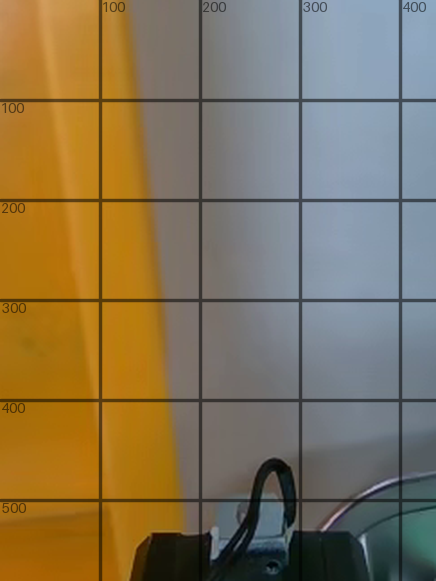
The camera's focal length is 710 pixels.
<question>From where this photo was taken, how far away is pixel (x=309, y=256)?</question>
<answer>Looks like 8.8 in.</answer>
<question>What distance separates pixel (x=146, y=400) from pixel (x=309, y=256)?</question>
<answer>Straight line: 3.3 in.</answer>
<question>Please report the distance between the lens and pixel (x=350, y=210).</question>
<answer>8.6 in, roughly.</answer>
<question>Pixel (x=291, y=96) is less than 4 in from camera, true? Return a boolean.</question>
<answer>False</answer>
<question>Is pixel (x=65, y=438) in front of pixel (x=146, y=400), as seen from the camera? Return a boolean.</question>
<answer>False</answer>
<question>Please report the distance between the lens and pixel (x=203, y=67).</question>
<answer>Close to 8.1 in.</answer>
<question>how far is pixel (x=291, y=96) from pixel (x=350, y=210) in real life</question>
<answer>I get 1.6 in.</answer>
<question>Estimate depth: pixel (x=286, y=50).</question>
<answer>Close to 8.0 in.</answer>
